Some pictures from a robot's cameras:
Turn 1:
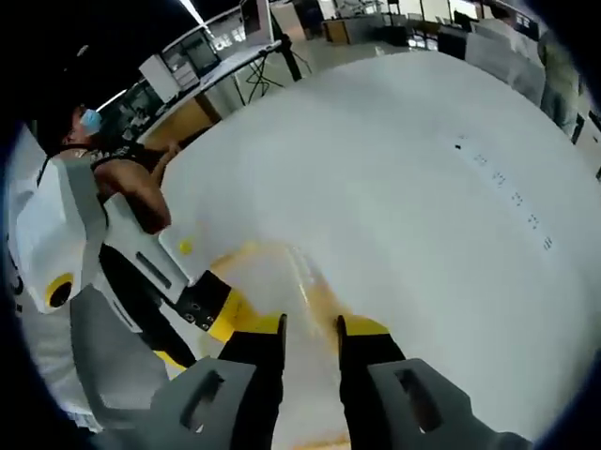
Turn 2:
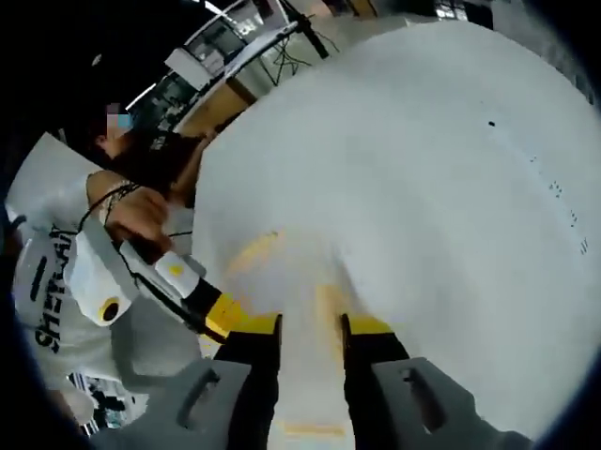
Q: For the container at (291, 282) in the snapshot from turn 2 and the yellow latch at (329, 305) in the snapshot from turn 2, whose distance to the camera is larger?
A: the container
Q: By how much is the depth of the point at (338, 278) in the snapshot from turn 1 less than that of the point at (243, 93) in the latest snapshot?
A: 128.4 centimeters
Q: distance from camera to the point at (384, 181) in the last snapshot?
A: 21.6 centimeters
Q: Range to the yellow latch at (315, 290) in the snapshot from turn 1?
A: 20.5 centimeters
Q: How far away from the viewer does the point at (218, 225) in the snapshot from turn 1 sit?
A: 29.3 centimeters
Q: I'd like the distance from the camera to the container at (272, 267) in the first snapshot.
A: 23.3 centimeters
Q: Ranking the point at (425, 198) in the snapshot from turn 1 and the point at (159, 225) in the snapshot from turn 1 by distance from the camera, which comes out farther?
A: the point at (425, 198) in the snapshot from turn 1
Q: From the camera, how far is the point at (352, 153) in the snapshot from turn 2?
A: 25.4 centimeters
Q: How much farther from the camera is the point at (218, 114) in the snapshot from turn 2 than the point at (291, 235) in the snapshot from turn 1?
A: 127.8 centimeters
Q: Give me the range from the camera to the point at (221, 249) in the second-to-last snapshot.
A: 27.1 centimeters
